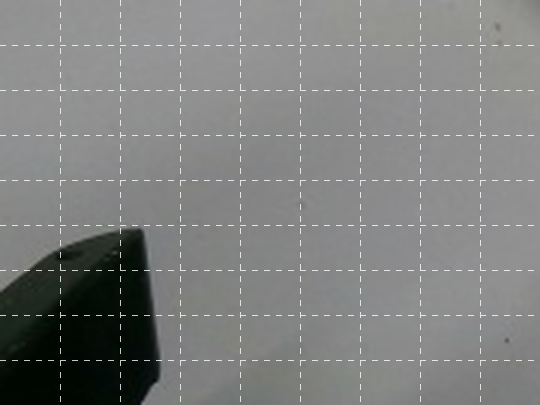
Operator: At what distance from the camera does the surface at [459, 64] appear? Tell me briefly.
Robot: Maybe 16.9 cm.
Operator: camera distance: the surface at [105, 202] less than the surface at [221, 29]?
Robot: Yes
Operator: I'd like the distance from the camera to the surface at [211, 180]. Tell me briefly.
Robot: I'd say 15.4 cm.
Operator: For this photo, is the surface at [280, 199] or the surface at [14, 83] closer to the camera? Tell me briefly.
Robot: Pretty sure it's the surface at [280, 199].
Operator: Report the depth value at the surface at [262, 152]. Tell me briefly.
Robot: About 15.8 cm.
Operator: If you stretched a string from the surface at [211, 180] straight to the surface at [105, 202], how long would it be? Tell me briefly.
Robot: It's about 2.3 cm.
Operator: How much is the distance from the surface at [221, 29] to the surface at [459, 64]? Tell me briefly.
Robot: It's about 6.3 cm.
